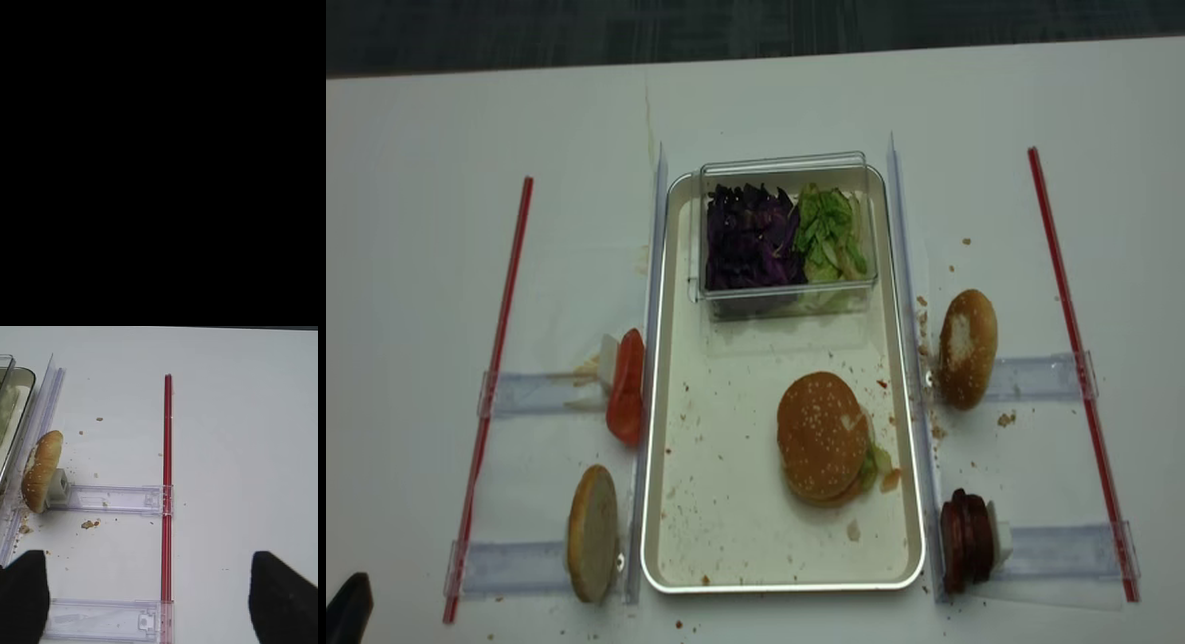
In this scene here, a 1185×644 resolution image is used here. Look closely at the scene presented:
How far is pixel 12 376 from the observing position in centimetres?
48.3

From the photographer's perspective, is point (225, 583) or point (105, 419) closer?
point (225, 583)

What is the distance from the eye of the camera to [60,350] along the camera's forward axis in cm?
57.8

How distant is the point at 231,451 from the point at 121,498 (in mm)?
155

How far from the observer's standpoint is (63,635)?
32.2 centimetres

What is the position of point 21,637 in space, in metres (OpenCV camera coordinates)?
(-0.037, 0.041, 0.098)

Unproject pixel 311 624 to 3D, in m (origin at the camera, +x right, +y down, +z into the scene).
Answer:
(0.033, 0.031, 0.081)

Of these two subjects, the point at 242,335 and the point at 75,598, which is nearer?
the point at 75,598

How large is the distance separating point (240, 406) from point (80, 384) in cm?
23.5

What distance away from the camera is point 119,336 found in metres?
0.606

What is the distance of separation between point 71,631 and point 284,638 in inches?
10.66

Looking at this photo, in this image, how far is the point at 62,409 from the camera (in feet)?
1.629

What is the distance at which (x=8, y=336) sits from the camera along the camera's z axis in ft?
1.956

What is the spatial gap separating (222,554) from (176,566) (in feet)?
0.166

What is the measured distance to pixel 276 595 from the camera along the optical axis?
0.099m

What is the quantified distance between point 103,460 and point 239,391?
0.761ft

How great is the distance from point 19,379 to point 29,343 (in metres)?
0.125

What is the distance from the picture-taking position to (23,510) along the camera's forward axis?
0.396 m

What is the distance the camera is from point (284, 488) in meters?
0.429

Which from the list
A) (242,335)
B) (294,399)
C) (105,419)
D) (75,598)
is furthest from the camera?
(242,335)

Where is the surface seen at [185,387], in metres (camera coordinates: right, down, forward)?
(0.039, -0.144, 0.533)

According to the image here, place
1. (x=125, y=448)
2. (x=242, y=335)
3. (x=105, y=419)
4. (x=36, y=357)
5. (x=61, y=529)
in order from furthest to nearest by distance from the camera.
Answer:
(x=242, y=335)
(x=36, y=357)
(x=105, y=419)
(x=125, y=448)
(x=61, y=529)

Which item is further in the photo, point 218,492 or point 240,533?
point 218,492
